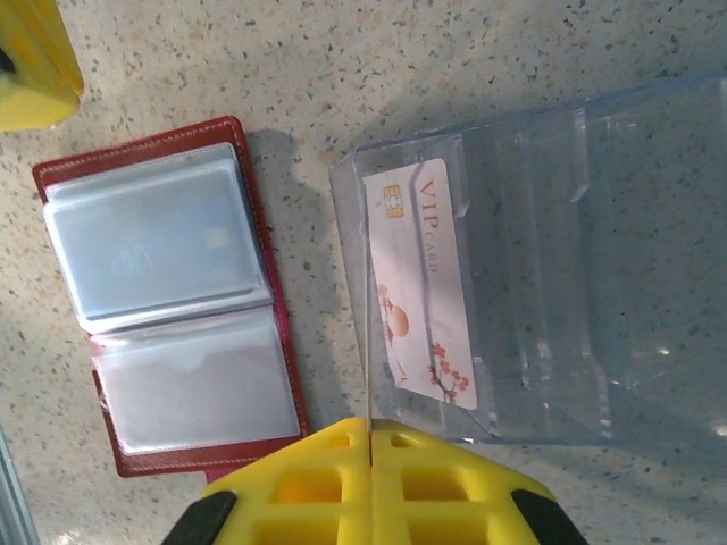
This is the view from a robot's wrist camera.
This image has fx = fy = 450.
Query: camera distance: the grey-blue card at (x=153, y=244) less than the pale pink-white card at (x=418, y=301)? Return a boolean.
Result: false
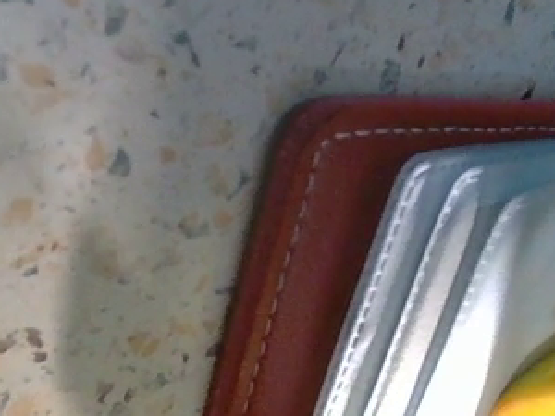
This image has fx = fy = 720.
Query: camera distance: the pale pockets at (x=524, y=259) less than the card holder at (x=274, y=276)? Return a boolean.
Result: false
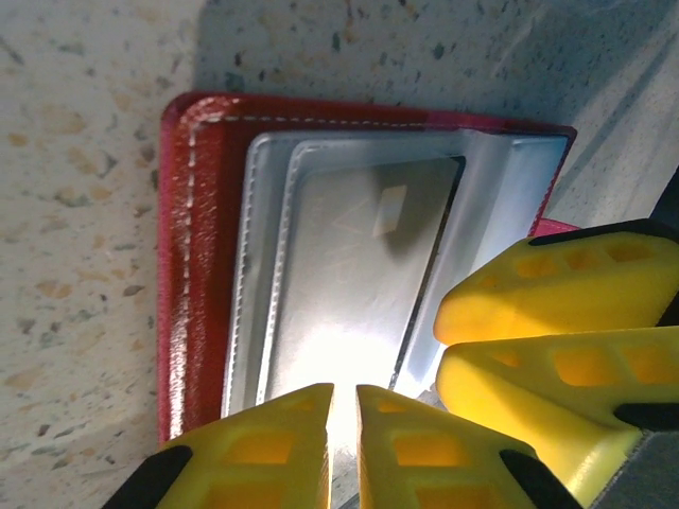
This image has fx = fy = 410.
Query: camera distance: the dark red card holder at (x=187, y=266) less than the grey-silver credit card at (x=350, y=266)? Return a boolean.
Result: true
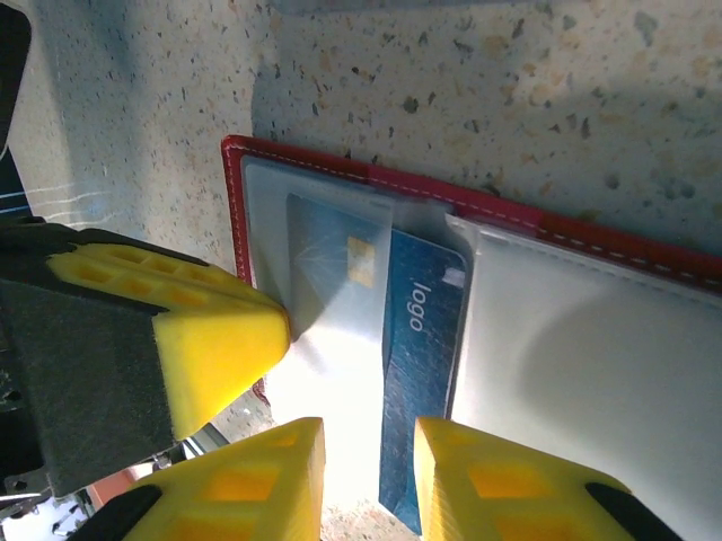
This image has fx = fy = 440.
Query: camera distance: the chip at (x=361, y=262) less than the spot at (x=298, y=301)? Return a boolean.
Result: true
